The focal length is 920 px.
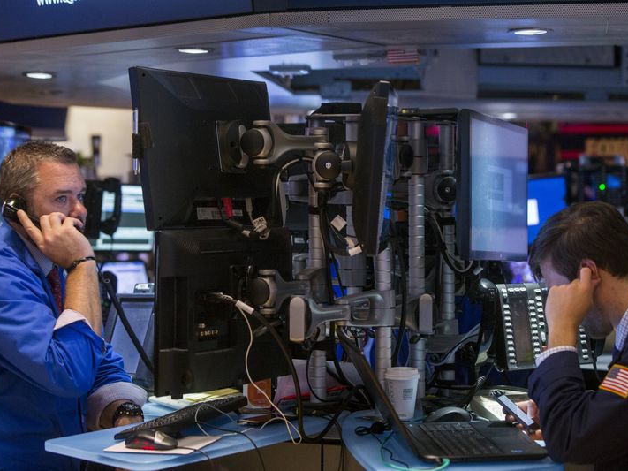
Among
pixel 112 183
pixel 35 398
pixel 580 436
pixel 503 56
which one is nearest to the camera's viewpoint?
pixel 580 436

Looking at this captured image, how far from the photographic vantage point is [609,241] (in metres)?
2.21

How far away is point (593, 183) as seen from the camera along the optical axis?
732 cm

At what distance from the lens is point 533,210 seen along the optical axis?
251 inches

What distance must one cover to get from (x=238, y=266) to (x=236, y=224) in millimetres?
113

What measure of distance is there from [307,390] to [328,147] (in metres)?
0.75

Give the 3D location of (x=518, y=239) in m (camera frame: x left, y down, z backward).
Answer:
(-0.70, 0.02, -3.15)

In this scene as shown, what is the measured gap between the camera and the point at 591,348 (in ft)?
9.91

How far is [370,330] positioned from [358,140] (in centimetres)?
74

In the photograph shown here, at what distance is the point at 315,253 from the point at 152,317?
982 millimetres

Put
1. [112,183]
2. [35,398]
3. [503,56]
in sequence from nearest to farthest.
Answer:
[35,398] < [112,183] < [503,56]

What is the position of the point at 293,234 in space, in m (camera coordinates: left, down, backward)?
(0.07, 0.00, -3.06)

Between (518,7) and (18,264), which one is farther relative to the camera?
(518,7)

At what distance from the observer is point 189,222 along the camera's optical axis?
2390 millimetres

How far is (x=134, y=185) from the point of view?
572 cm

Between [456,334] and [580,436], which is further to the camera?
[456,334]

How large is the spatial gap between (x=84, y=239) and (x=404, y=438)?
1.07 metres

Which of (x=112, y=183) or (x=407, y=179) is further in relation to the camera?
(x=112, y=183)

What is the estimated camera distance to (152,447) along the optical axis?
2164 mm

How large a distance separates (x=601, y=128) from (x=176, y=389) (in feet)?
42.3

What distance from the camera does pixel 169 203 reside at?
7.61 feet

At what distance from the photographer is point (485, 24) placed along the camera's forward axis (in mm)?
3271

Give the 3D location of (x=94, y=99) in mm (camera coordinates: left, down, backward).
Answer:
(1436, -888, -6034)
